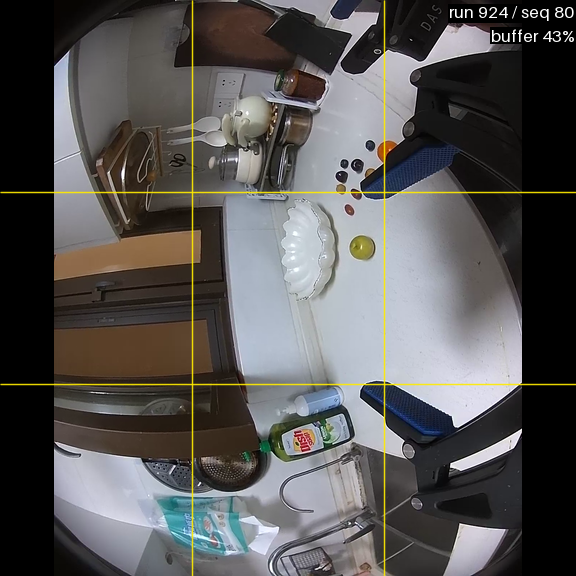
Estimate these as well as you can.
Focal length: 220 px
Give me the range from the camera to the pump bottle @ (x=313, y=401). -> ~0.523 meters
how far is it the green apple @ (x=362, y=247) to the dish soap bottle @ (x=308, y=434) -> ~0.457 meters
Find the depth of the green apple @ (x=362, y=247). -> ~0.399 meters
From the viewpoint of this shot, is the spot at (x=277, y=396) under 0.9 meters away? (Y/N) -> Y
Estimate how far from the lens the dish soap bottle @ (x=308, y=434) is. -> ~0.471 meters
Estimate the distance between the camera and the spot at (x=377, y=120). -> ~0.332 meters
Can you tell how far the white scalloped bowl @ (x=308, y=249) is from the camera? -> ~0.689 meters
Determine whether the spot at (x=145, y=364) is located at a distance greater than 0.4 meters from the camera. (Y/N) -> Y
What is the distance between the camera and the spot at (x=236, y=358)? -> ~0.660 meters
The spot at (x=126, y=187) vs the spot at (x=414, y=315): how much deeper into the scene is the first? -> ~0.094 meters
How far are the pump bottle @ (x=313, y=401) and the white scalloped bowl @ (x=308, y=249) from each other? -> ~0.449 meters
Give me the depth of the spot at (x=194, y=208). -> ~0.828 meters
